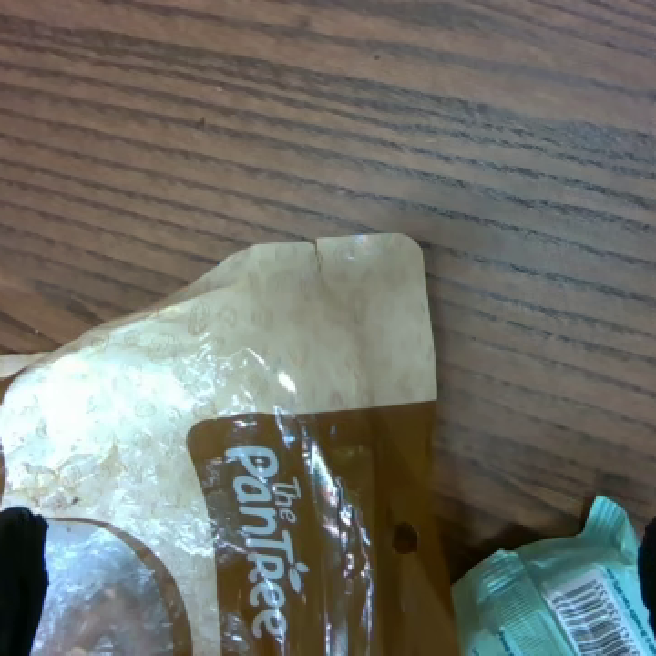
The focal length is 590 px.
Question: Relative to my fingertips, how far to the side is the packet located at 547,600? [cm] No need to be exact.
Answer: Right 5cm.

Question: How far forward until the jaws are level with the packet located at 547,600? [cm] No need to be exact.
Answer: 4cm.

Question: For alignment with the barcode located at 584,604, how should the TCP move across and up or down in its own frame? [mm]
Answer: Right 59mm / down 58mm.

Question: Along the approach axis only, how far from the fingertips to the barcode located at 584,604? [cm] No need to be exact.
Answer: 4cm.

